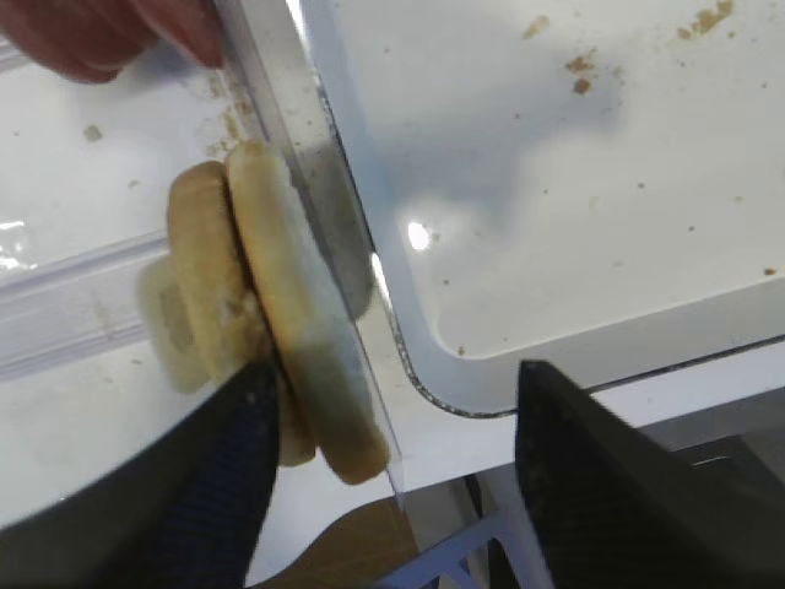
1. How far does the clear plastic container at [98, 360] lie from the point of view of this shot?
23.0 cm
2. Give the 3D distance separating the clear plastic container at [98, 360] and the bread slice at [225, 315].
12.5 cm
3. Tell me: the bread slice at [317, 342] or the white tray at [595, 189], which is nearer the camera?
the bread slice
